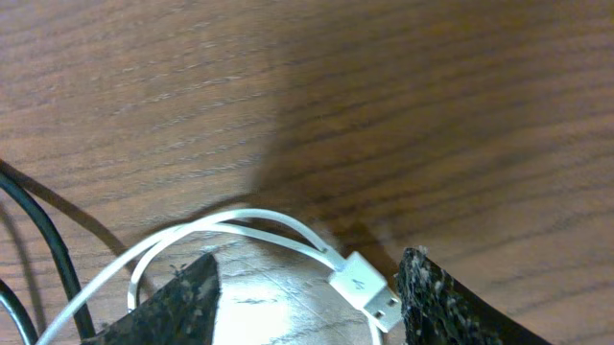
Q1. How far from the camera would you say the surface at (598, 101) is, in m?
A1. 0.098m

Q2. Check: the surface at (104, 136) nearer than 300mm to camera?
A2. yes

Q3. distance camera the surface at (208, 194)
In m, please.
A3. 0.117m

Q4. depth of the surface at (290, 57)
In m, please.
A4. 0.108m

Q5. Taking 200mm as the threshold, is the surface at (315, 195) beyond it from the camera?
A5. no

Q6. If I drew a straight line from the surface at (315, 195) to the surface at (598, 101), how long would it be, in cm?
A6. 9.6cm

